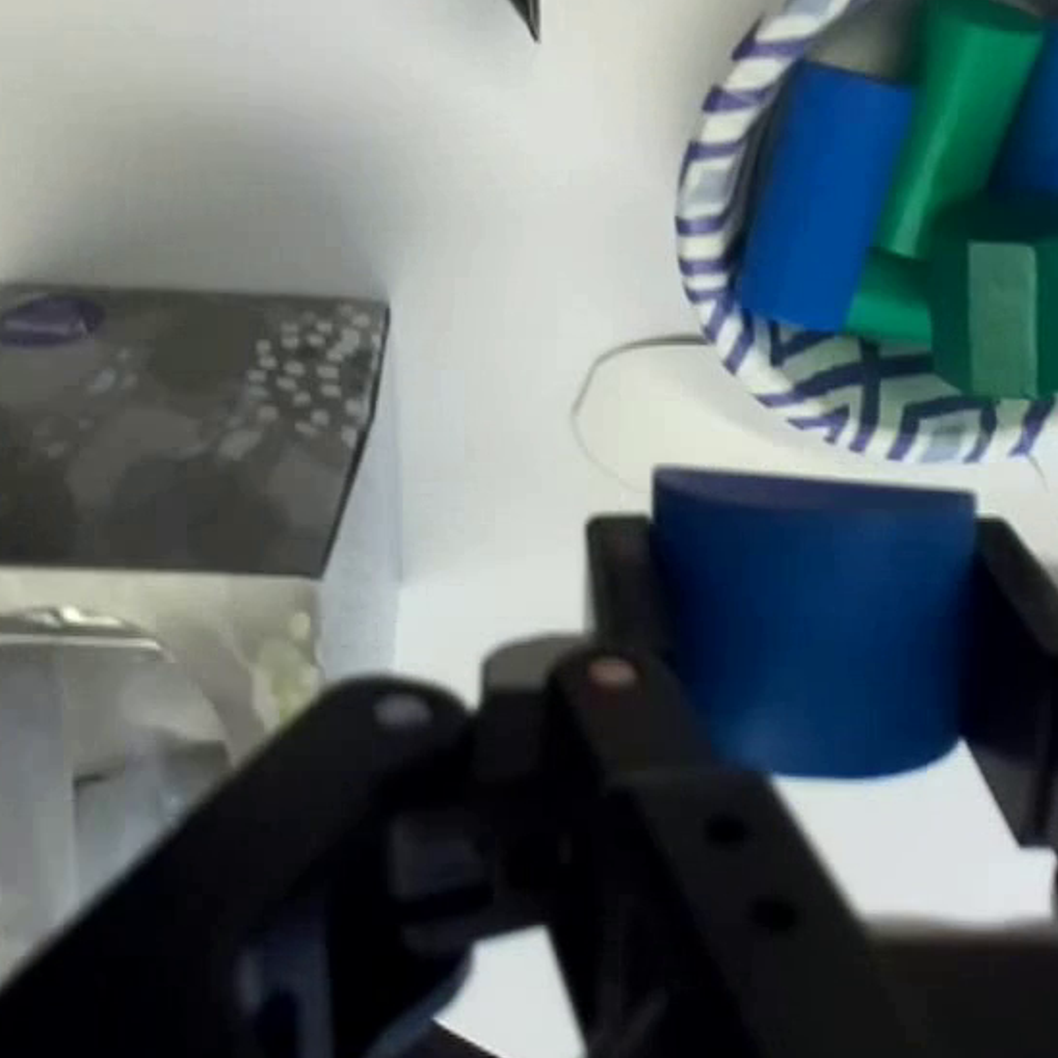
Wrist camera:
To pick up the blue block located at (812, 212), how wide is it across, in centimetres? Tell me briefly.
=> Edge to edge, the blue block located at (812, 212) spans 3.1 cm.
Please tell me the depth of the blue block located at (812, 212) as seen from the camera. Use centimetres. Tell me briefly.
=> The distance from the camera to the blue block located at (812, 212) is 34.1 cm.
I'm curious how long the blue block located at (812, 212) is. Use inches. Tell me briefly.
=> The estimated length of the blue block located at (812, 212) is 2.4 in.
